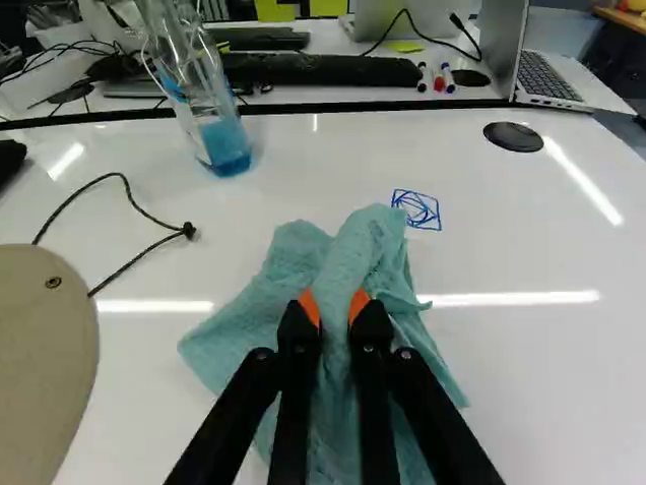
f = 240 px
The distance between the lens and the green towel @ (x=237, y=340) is 0.186 meters.
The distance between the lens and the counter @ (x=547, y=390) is 0.165 meters.
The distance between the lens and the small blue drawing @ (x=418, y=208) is 0.286 meters.
